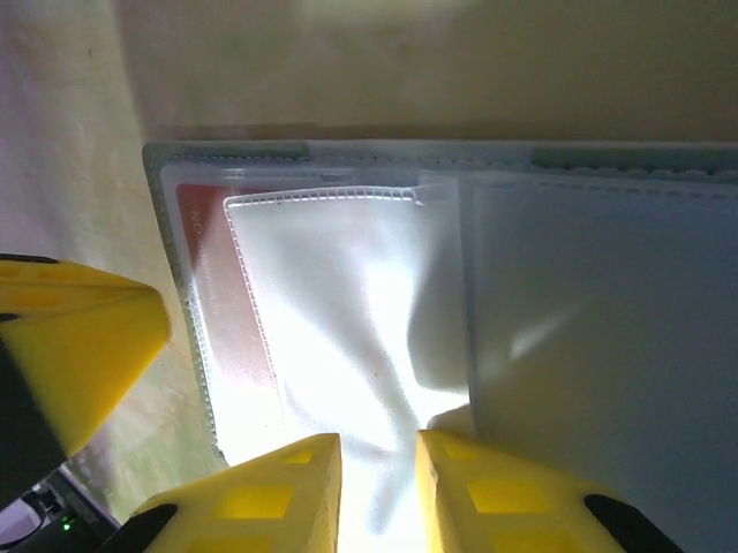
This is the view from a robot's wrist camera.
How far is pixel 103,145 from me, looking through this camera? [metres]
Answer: 0.140
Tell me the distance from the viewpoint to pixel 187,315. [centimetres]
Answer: 14.4
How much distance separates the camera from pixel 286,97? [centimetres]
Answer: 9.0
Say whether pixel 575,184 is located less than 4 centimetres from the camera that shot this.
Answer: Nope.
